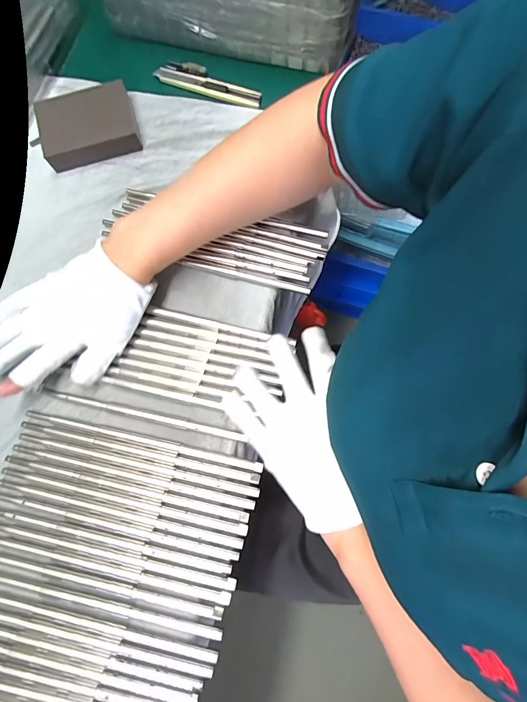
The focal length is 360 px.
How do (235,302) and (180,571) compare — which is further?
(235,302)

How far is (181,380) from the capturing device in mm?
323

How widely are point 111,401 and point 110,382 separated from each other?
0.02 metres

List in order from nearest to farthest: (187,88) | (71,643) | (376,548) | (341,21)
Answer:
(376,548) < (71,643) < (341,21) < (187,88)

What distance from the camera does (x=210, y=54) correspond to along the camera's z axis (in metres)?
0.42

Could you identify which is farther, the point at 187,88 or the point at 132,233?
the point at 187,88

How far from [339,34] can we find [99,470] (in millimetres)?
482

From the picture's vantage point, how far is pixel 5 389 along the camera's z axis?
295mm

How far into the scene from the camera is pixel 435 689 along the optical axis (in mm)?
229

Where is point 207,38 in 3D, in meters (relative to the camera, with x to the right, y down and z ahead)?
(-0.062, -0.346, 0.398)

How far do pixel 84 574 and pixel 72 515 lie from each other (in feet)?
0.15

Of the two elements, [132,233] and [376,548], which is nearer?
[376,548]

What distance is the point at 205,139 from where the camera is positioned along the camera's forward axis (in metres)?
0.38

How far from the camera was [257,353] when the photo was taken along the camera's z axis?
32.7cm

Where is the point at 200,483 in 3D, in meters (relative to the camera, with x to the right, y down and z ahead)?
(-0.052, 0.111, 0.301)

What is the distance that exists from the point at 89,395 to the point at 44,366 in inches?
1.76

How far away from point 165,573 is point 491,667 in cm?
22.1

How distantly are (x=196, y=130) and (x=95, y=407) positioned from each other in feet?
1.00

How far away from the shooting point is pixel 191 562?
286 millimetres

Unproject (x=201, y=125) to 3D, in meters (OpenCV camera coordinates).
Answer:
(-0.067, -0.243, 0.387)

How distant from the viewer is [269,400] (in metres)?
0.31

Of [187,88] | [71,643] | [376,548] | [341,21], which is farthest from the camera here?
[187,88]

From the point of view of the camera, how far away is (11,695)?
0.867 ft
